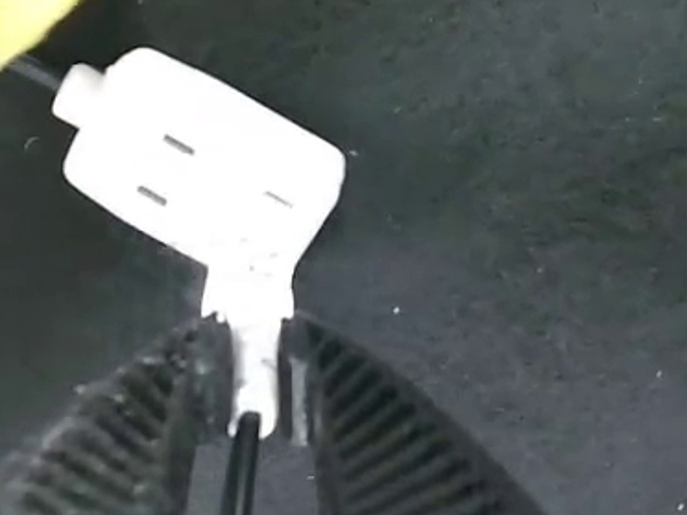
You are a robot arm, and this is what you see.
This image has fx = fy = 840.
What depth does the camera see the spot at pixel (21,15) at?
Answer:
~12.1 cm
Estimate how far from the lens the spot at pixel (6,503) is.
Answer:
~8.9 cm
When you look at this photo, can you tell me which of the two, the spot at pixel (265,473) or the spot at pixel (333,268), is positioned farther away from the camera that took it?
Answer:
the spot at pixel (265,473)
The spot at pixel (606,307) or the spot at pixel (174,2), farther from camera?
Answer:
the spot at pixel (606,307)
So how far is the spot at pixel (6,503) from the spot at pixel (265,473)?
Answer:
~12.8 cm
